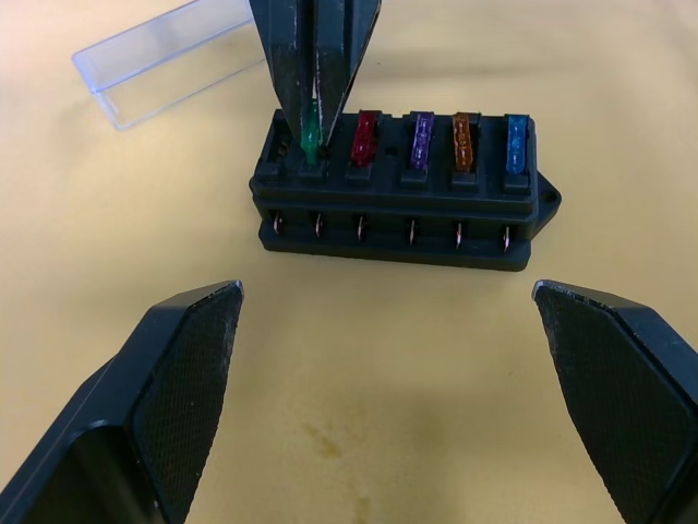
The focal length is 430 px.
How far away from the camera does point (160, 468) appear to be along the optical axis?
63mm

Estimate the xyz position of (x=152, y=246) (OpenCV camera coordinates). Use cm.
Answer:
(-7.7, -0.5, 16.6)

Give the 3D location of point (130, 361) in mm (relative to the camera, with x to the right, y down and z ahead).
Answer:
(-32, 15, 63)

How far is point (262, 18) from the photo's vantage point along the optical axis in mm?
110

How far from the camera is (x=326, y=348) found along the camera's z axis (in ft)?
0.457

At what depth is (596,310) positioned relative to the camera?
0.254ft

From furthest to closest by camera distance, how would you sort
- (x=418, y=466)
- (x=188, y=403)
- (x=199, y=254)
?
(x=199, y=254) > (x=418, y=466) > (x=188, y=403)

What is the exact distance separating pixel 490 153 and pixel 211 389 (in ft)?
0.360

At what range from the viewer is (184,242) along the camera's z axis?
0.167 m

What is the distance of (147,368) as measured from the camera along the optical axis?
6.2 centimetres

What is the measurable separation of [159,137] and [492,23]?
173mm

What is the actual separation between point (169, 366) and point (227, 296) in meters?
0.028

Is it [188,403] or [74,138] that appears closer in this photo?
[188,403]

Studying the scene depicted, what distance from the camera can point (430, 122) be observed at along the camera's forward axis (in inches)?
5.62

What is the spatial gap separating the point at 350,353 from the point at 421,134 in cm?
7.4

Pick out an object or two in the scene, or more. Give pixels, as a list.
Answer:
- clear cover [164, 61]

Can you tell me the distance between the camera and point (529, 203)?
12.7 centimetres

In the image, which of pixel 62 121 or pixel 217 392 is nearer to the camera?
pixel 217 392
